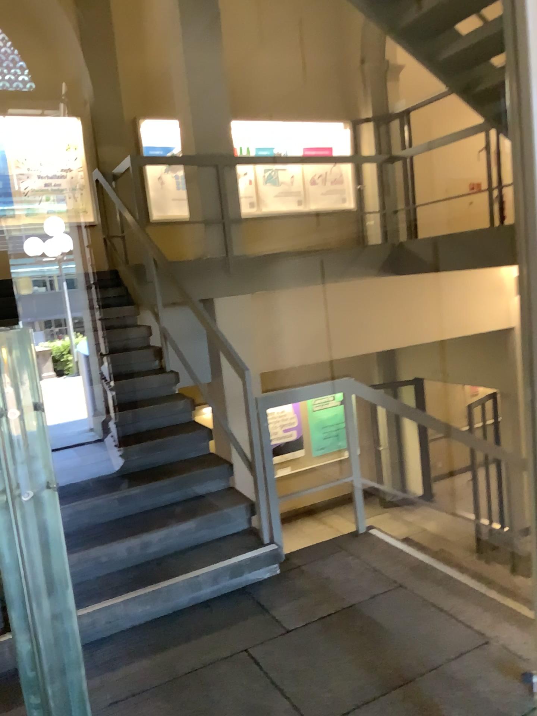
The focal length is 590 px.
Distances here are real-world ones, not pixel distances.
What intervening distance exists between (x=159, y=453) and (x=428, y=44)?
103 inches

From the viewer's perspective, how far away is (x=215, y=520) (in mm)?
3377

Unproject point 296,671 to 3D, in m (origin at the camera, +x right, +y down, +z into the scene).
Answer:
(0.12, 1.28, 2.37)

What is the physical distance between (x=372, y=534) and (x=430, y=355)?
3.99ft

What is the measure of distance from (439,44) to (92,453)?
2.88 m

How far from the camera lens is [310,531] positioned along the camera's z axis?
11.8 feet

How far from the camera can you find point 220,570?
9.94ft

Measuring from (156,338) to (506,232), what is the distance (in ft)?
9.11

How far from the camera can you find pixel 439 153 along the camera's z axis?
103 inches

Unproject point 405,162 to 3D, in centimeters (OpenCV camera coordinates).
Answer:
(65, -89, 281)

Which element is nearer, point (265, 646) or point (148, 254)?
point (265, 646)

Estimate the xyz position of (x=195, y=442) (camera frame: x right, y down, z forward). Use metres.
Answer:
(-0.46, 0.58, 3.78)

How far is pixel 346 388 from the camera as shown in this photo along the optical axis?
3.33 m

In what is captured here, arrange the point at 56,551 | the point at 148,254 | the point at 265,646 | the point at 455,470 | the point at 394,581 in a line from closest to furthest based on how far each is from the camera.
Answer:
1. the point at 56,551
2. the point at 265,646
3. the point at 455,470
4. the point at 394,581
5. the point at 148,254

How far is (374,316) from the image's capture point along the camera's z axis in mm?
3057

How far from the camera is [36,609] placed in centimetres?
96

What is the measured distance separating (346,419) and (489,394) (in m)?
1.02

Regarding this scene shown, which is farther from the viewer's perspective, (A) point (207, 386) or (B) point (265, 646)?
(A) point (207, 386)

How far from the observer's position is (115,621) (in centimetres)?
277

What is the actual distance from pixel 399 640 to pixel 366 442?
1.14 m

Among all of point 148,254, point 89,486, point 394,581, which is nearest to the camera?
point 394,581

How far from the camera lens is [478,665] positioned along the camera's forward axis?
90.4 inches
